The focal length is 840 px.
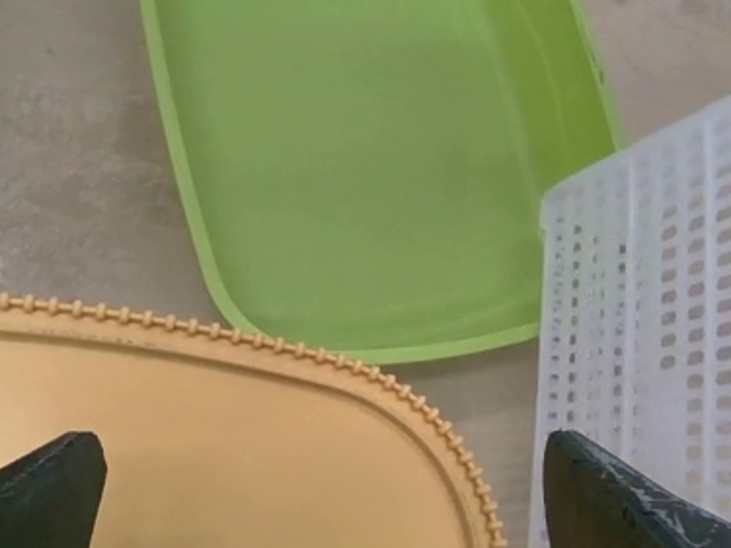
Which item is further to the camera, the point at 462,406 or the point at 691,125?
the point at 462,406

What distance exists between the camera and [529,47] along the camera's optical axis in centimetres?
59.9

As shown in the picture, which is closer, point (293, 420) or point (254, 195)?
point (293, 420)

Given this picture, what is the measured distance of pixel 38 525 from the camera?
0.362 ft

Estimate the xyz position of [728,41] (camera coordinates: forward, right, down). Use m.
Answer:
(0.706, 0.304, -0.194)

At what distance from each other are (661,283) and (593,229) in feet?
0.219

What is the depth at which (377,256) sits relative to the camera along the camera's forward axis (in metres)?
0.547

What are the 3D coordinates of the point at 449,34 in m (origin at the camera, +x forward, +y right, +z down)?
(0.619, 0.061, -0.174)

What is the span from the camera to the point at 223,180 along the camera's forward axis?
53.0cm

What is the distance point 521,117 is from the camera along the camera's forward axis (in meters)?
0.611

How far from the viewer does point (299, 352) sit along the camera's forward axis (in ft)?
0.654

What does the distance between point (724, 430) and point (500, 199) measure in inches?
11.53

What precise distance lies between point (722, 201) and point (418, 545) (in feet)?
0.728

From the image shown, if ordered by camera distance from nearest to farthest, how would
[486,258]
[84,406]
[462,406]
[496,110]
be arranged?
[84,406], [462,406], [486,258], [496,110]

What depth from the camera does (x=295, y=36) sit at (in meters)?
0.578

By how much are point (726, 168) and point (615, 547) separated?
27.6cm

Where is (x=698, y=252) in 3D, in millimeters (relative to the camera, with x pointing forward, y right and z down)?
(353, 141, -9)

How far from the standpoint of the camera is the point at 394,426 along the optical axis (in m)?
0.203

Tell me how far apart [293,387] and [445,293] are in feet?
1.193

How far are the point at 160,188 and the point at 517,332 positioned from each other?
23.2 cm

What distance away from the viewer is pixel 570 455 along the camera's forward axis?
0.133 m

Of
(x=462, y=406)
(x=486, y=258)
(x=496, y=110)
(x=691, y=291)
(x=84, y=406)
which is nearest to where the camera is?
(x=84, y=406)

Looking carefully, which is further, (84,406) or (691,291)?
(691,291)
